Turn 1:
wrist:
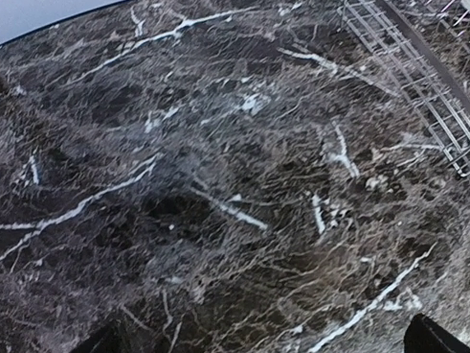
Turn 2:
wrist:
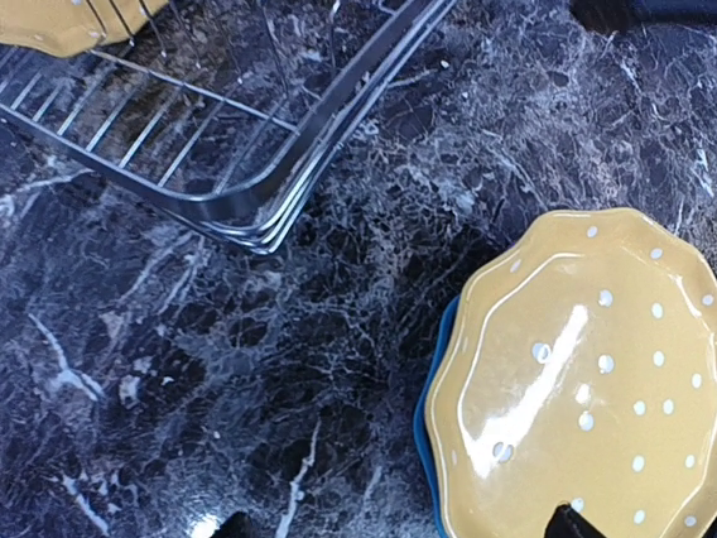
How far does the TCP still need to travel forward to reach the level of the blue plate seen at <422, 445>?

0.071 m

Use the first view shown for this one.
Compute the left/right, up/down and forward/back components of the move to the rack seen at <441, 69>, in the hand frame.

0.168 m to the right, 0.061 m up and 0.224 m forward

